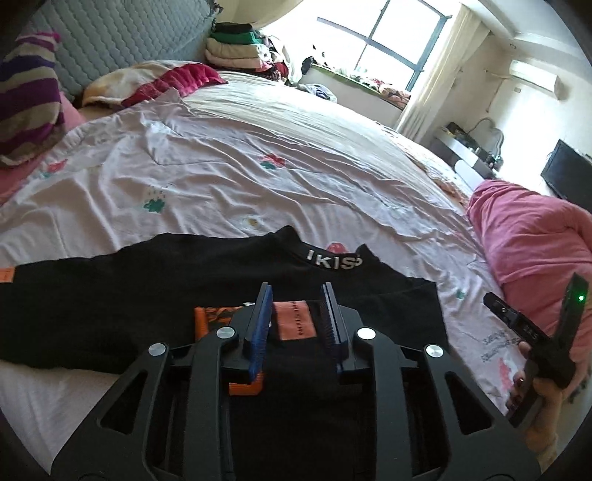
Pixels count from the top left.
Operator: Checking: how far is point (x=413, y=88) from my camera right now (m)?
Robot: It's 2.324 metres away.
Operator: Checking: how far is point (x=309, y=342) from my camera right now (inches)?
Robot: About 8.9 inches from the camera.
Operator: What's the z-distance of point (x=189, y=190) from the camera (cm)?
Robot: It's 32.9 centimetres away.
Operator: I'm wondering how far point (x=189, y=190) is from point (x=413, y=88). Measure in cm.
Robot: Looks like 329.6 centimetres.
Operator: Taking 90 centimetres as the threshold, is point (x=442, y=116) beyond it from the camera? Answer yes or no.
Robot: yes
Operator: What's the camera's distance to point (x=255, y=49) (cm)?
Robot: Point (x=255, y=49) sits about 127.3 centimetres away.
